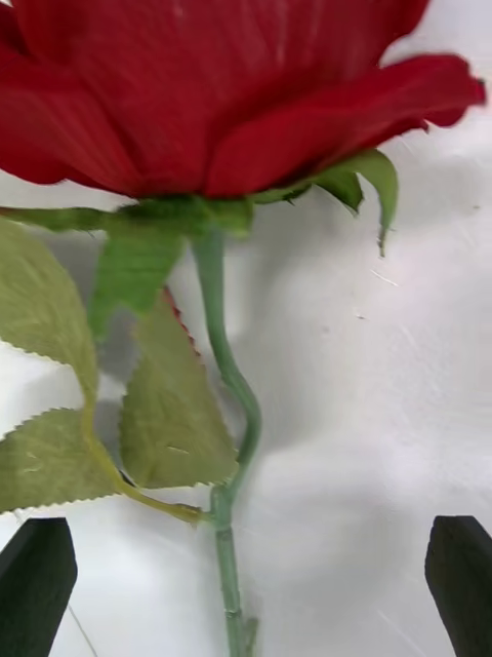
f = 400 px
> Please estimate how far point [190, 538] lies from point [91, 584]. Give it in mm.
41 mm.
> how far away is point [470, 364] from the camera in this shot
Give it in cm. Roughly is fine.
11 cm.
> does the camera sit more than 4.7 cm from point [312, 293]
Yep.
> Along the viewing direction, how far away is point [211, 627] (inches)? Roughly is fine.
5 in.
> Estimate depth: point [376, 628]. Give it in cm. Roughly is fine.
13 cm.
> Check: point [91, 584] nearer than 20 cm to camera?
Yep.
